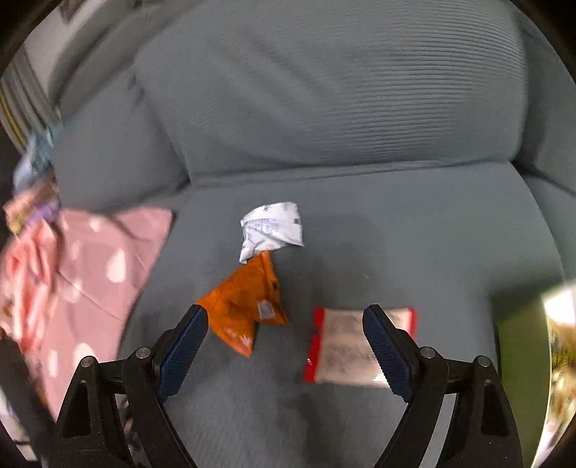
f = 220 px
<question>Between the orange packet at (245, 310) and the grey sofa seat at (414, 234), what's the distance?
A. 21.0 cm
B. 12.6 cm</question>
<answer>A. 21.0 cm</answer>
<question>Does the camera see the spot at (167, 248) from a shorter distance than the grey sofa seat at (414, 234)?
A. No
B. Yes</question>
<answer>A. No</answer>
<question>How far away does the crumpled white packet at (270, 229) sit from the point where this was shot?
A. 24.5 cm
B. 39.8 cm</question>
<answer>A. 24.5 cm</answer>
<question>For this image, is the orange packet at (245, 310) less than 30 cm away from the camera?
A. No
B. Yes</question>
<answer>B. Yes</answer>
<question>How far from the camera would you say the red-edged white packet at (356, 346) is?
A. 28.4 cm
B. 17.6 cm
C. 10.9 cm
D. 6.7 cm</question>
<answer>B. 17.6 cm</answer>
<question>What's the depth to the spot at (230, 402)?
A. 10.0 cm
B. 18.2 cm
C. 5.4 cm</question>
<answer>B. 18.2 cm</answer>
